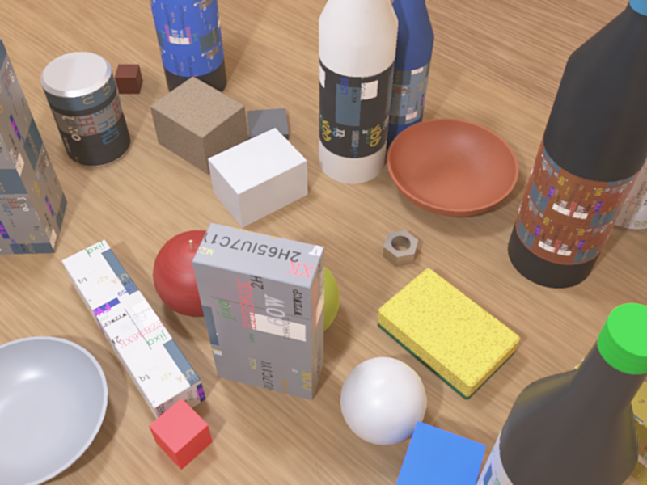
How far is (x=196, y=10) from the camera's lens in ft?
2.657

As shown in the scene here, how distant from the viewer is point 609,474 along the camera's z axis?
0.408m

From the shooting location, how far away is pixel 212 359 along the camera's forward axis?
0.678 m

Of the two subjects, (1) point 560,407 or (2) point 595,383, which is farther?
(1) point 560,407

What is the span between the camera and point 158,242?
0.765 m

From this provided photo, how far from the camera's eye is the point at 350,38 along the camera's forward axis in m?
0.673

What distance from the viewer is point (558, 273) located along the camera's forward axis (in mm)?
711

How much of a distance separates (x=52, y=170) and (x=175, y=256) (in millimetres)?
197

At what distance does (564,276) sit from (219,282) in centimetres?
35.9

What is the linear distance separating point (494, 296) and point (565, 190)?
0.465 feet

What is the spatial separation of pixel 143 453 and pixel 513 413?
33.2 cm

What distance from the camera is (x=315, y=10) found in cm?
103.1

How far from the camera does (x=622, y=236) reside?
77.4 centimetres

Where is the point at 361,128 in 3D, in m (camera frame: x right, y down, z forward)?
(0.040, -0.119, 0.755)

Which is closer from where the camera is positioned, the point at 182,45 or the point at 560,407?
the point at 560,407

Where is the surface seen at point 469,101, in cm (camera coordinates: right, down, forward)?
(18.3, -17.7, 91.0)

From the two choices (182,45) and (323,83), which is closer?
(323,83)
